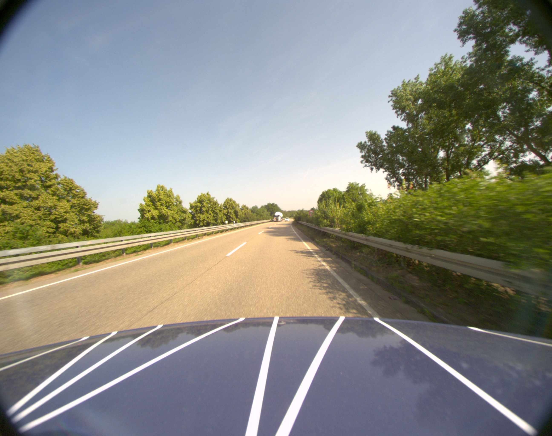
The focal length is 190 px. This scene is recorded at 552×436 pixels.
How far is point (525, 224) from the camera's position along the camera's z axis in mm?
2181

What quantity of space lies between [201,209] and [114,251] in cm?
3790

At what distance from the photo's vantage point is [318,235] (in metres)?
14.5

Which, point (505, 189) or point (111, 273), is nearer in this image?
point (505, 189)

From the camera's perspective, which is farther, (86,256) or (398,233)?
(86,256)

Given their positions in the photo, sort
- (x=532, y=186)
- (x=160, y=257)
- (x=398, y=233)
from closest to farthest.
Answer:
1. (x=532, y=186)
2. (x=398, y=233)
3. (x=160, y=257)

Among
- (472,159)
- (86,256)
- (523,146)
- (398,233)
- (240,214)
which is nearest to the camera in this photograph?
(398,233)

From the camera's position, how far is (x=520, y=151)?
18.7 m

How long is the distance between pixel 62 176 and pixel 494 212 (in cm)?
2495

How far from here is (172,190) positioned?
102 ft

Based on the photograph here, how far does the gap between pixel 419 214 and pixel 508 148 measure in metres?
32.3

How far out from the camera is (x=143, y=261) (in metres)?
8.30

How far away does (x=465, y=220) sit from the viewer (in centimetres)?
308

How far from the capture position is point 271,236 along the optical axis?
56.5 feet

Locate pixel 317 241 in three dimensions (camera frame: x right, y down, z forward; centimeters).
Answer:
(244, 128, 1166)

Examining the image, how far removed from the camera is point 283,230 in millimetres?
23593

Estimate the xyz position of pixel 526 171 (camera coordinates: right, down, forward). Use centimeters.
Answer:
(2082, -405, 1615)

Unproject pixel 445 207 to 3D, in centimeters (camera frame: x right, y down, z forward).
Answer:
(304, -22, 350)

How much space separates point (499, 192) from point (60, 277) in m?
11.6

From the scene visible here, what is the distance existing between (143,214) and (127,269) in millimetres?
26177

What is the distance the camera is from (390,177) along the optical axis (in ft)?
114

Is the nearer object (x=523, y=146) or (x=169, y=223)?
(x=523, y=146)

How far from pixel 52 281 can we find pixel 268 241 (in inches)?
399
